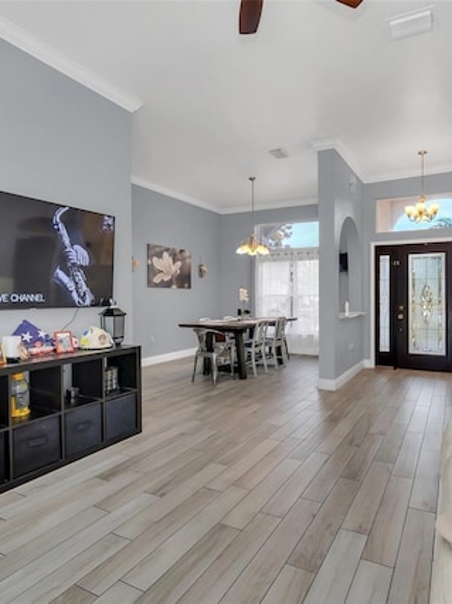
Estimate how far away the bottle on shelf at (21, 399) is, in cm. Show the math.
Edge pixels: (19, 372), (20, 420)
True span ≈ 34.4 cm
Apparent span = √((20 - 19)² + (420 - 372)²) = 48 px
Focal length ≈ 380 px
Depth = focal length · true span / apparent span = 380 · 34.4 / 48 = 272.3 cm
